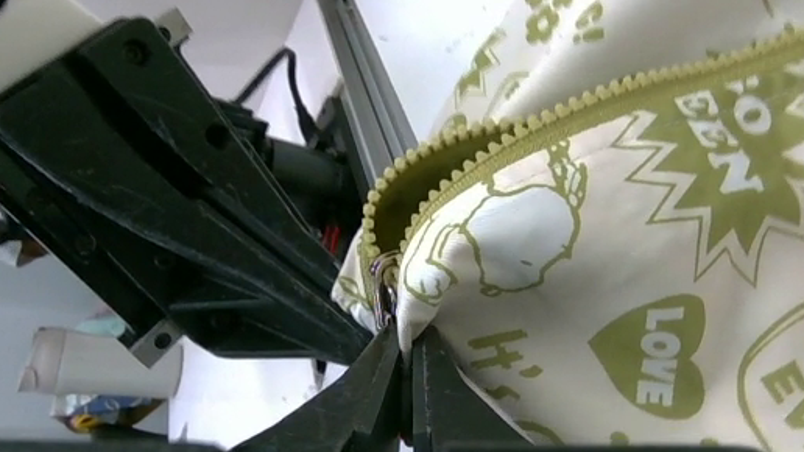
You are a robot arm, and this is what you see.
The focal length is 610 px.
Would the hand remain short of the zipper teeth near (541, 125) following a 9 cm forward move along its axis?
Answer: Nope
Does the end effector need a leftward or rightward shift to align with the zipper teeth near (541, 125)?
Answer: Right
